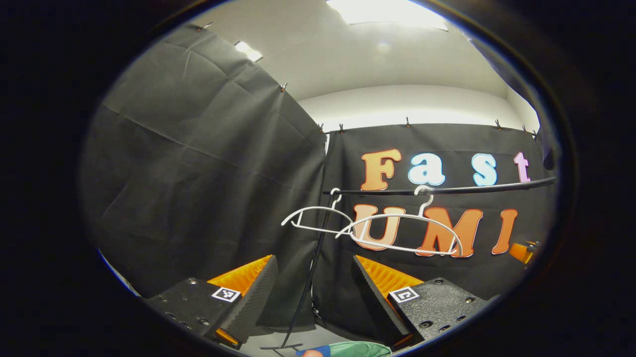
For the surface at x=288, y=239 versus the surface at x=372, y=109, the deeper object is the surface at x=372, y=109.
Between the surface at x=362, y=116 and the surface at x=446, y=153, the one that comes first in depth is the surface at x=446, y=153.
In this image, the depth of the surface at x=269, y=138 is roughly 0.799 m.
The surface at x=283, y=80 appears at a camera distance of 2.119 m.
